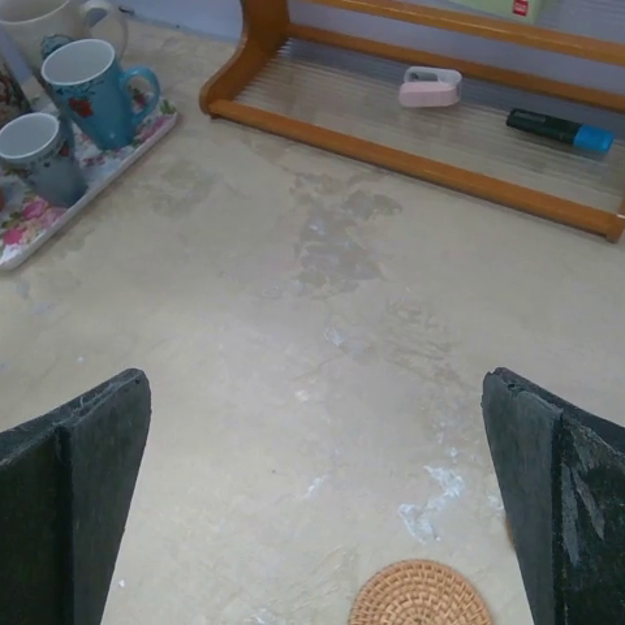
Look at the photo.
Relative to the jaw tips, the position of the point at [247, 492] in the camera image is lower.
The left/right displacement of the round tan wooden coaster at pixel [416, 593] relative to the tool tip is 6.7 cm right.
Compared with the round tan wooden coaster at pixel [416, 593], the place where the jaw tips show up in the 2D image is higher.
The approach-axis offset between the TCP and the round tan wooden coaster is 1.5 cm.
